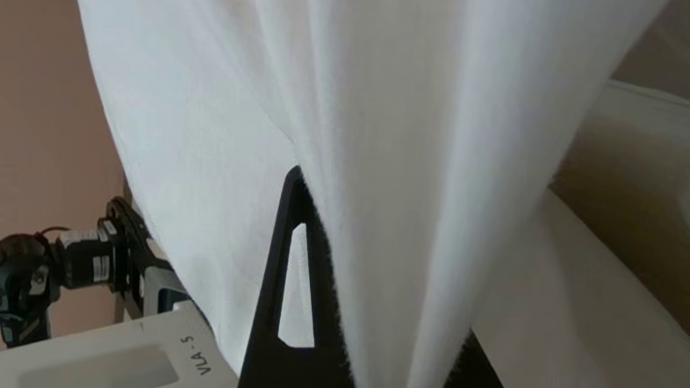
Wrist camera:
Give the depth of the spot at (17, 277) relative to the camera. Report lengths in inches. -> 29 inches
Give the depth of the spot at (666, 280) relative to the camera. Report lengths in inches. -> 28 inches
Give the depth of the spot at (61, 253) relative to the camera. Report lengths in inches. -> 30 inches
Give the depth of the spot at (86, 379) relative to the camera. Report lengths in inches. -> 20 inches
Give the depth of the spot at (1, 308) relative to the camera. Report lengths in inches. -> 29 inches
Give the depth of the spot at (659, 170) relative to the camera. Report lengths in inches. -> 28 inches
